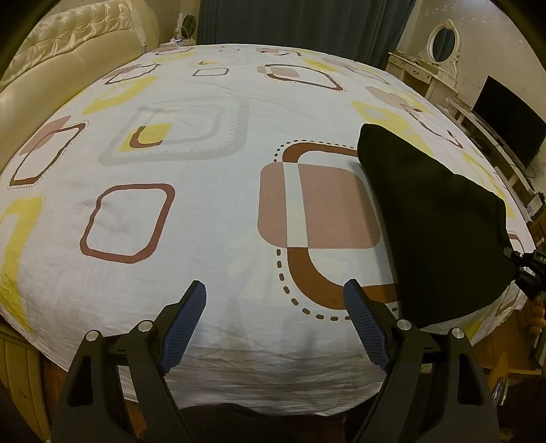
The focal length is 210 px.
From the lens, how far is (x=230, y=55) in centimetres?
67.8

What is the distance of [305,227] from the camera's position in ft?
0.62

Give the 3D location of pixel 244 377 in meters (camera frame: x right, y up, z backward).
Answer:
(-0.021, -0.102, -0.113)

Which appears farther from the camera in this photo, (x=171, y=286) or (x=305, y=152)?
(x=305, y=152)

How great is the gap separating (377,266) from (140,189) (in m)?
0.26

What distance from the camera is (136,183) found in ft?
0.66

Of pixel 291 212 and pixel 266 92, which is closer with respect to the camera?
pixel 291 212

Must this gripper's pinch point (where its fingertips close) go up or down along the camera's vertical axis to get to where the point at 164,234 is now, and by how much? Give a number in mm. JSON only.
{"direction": "up", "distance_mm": 28}

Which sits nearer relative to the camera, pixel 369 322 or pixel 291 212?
pixel 369 322

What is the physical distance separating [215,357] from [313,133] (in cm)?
31.4

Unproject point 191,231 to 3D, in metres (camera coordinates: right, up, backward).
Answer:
(-0.074, -0.004, -0.174)

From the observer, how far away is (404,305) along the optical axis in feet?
0.48

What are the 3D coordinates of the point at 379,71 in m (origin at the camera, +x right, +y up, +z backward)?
(0.744, 1.117, -1.037)

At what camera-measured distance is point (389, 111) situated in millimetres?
453

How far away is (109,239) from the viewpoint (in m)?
0.15

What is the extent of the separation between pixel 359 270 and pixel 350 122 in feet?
1.02

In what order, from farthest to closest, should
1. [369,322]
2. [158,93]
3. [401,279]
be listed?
[158,93]
[401,279]
[369,322]

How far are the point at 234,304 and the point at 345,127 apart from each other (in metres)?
0.34

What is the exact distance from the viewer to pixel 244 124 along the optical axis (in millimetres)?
292

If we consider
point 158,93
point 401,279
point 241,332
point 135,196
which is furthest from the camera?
point 158,93

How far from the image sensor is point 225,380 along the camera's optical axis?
11.0 cm

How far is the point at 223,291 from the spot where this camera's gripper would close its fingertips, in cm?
4.4

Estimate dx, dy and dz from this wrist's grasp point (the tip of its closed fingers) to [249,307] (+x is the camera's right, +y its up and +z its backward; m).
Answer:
(-0.019, -0.024, -0.013)

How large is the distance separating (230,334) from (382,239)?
0.17 m

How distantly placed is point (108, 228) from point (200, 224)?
104mm

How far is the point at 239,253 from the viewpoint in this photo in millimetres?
168

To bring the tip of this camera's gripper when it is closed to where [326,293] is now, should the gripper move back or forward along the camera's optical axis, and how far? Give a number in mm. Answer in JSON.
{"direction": "forward", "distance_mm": 26}
